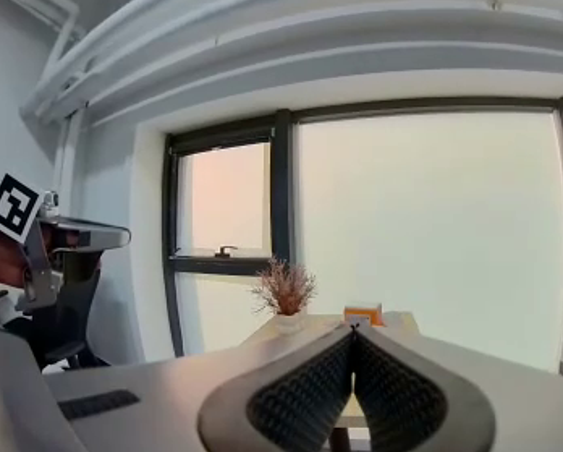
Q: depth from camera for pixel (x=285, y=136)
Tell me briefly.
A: The z-distance from the camera to pixel (x=285, y=136) is 1359 mm.
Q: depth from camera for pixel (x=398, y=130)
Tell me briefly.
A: The z-distance from the camera to pixel (x=398, y=130) is 1179 mm.
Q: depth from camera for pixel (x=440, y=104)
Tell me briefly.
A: The z-distance from the camera to pixel (x=440, y=104) is 1018 mm.
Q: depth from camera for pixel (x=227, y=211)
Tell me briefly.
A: The z-distance from the camera to pixel (x=227, y=211) is 1630 mm.
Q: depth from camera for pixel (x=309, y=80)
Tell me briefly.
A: The z-distance from the camera to pixel (x=309, y=80) is 1033 mm.
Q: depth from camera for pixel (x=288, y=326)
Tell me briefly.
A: The z-distance from the camera to pixel (x=288, y=326) is 877 mm.
